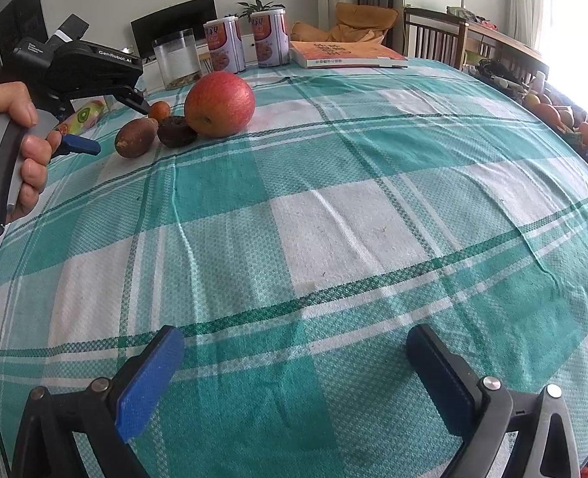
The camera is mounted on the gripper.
depth reading for the point at column 334, row 460 = 7.5 centimeters.
deeper object, the point at column 203, row 275 vs the point at column 97, row 191 = The point at column 97, row 191.
which nearer the point at column 324, row 51 or the point at column 413, row 308 = The point at column 413, row 308.
viewer distance to the point at column 449, row 223 = 14.9 centimeters.
point-to-point distance the point at column 449, row 223–the point at column 203, row 275 = 15.3 centimeters.
depth of the point at column 393, row 145 = 21.0 centimeters.
